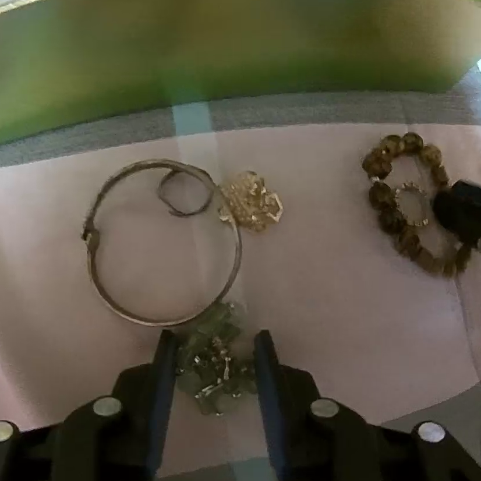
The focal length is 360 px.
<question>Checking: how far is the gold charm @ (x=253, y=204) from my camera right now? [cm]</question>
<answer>13.9</answer>
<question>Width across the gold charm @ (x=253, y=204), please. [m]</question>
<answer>0.022</answer>
